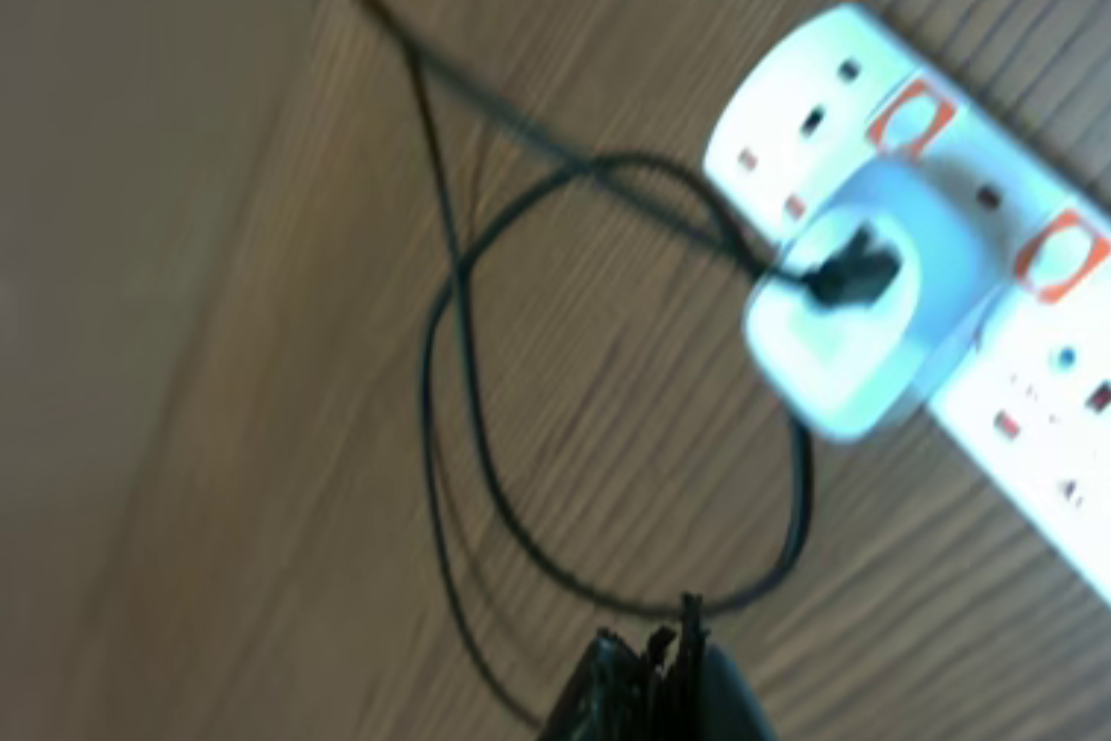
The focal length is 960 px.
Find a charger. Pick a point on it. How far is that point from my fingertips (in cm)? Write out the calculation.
Where the fingertips would meet: pixel (678, 690), depth ≈ 9.5 cm
Charger: pixel (853, 360), depth ≈ 23.4 cm
Forward = object depth − fingertip depth = 23.4 − 9.5 = 13.9 cm
Right of the fingertips ≈ 4.3 cm
Down from the fingertips ≈ -3.0 cm
Distance = √(forward² + right² + down²) = √(13.9² + 4.3² + (-3.0)²) = 14.9 cm
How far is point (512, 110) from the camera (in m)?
0.389
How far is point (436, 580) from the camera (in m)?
0.453
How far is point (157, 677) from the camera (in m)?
0.684
